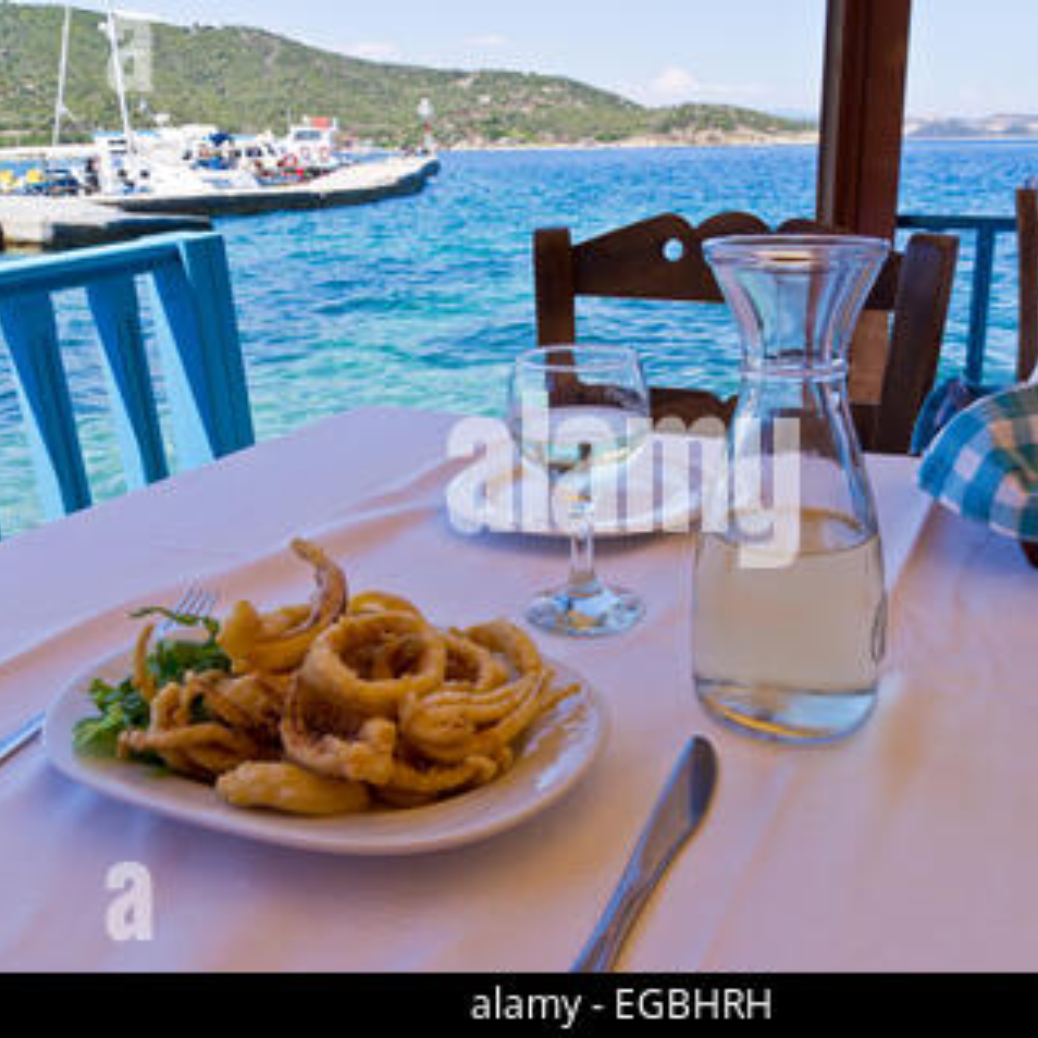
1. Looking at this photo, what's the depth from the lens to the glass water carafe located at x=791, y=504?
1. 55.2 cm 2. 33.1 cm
1
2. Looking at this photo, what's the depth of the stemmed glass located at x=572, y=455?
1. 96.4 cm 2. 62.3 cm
2
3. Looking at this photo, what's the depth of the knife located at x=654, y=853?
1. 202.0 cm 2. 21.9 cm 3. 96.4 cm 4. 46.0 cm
4
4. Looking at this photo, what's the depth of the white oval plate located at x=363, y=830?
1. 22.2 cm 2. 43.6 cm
2
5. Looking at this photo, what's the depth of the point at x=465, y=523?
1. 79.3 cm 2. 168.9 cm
1
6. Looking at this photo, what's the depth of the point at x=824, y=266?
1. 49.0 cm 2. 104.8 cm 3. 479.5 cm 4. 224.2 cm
1
